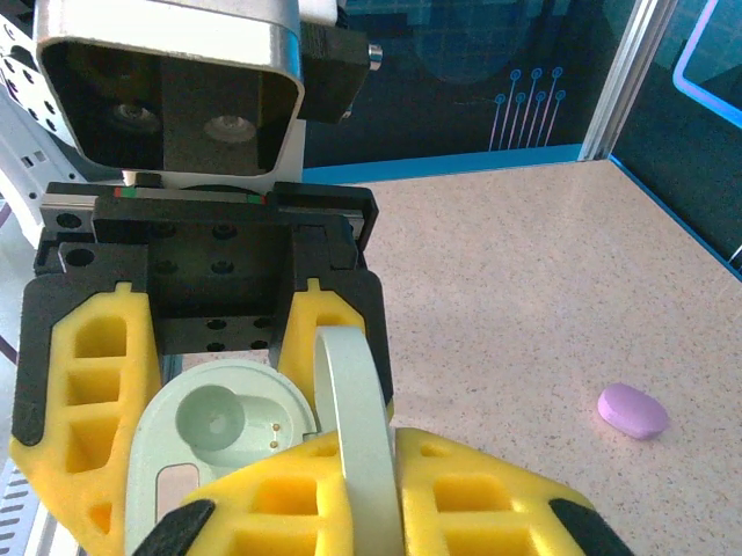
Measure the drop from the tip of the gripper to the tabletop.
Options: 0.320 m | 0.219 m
0.320 m

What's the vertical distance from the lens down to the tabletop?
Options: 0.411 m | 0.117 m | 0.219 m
0.411 m

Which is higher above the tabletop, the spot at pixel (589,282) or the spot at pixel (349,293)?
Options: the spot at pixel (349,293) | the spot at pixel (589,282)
the spot at pixel (349,293)

